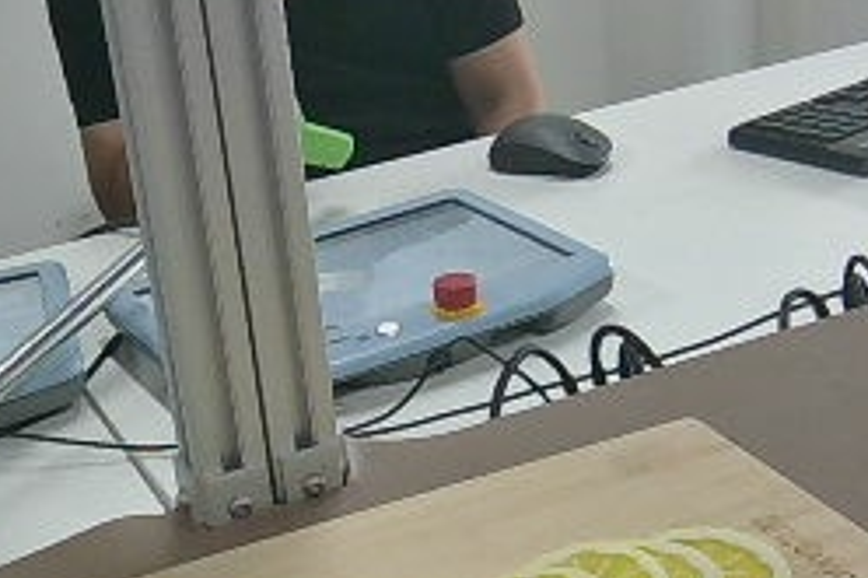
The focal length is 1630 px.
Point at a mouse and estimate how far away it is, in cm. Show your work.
Position in the image: (551, 145)
Opposite edges: (491, 145), (610, 145)
Apparent span = 610 - 491 = 119 px
Real span ≈ 9.8 cm
Depth = focal length * real span / apparent span = 1630 * 9.8 / 119 = 134.2 cm
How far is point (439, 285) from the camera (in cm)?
102.2
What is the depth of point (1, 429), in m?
1.019
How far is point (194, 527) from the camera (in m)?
0.656
